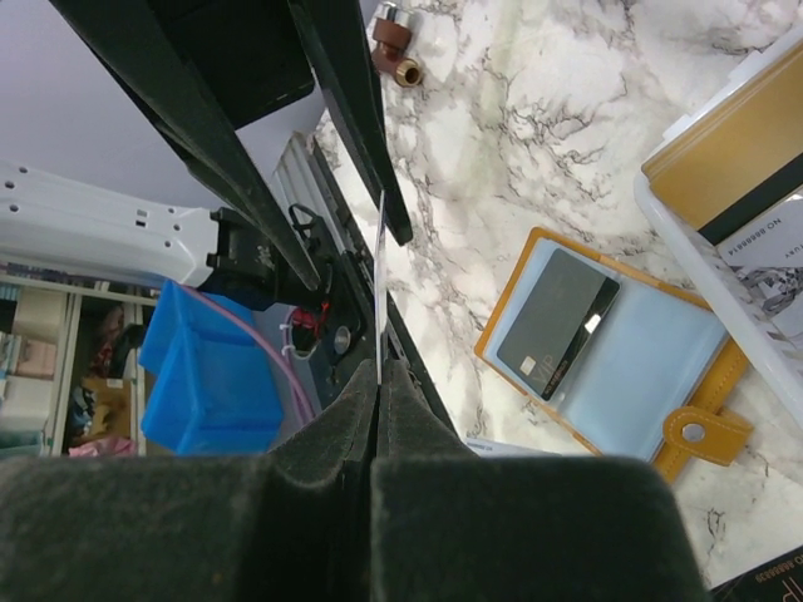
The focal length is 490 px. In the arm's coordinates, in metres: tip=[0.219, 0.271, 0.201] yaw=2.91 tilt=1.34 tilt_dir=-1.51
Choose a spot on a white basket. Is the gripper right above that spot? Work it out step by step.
White basket: at (773, 356)
Going straight down, the gripper lands at: (648, 406)
Error right in the picture ~ 0.064 m
Error up in the picture ~ 0.011 m
Picture right, in the arm's axes = (cos(yaw), sin(yaw)) = (cos(2.91), sin(2.91)) = (-0.973, 0.230)
Picture up, in the arm's axes = (-sin(yaw), cos(yaw)) = (-0.230, -0.973)
Move = error right * picture right + error up * picture up = 0.064 * (-0.973, 0.230) + 0.011 * (-0.230, -0.973) = (-0.065, 0.004) m
Target = tip + move = (0.219, 0.271) + (-0.065, 0.004) = (0.154, 0.275) m
Length of the move = sqrt((-0.065)**2 + 0.004**2) = 0.065 m
Lined up (within 0.02 m)? 0.065 >= 0.02, so no
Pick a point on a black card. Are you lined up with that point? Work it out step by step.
Black card: at (570, 300)
Going straight down, the gripper lands at: (648, 406)
Error right in the picture ~ -0.040 m
Error up in the picture ~ 0.070 m
Picture right, in the arm's axes = (cos(yaw), sin(yaw)) = (cos(2.91), sin(2.91)) = (-0.973, 0.230)
Picture up, in the arm's axes = (-sin(yaw), cos(yaw)) = (-0.230, -0.973)
Move = error right * picture right + error up * picture up = -0.040 * (-0.973, 0.230) + 0.070 * (-0.230, -0.973) = (0.023, -0.077) m
Target = tip + move = (0.219, 0.271) + (0.023, -0.077) = (0.242, 0.194) m
Length of the move = sqrt(0.023**2 + (-0.077)**2) = 0.080 m
Lined up (within 0.02 m)? 0.080 >= 0.02, so no
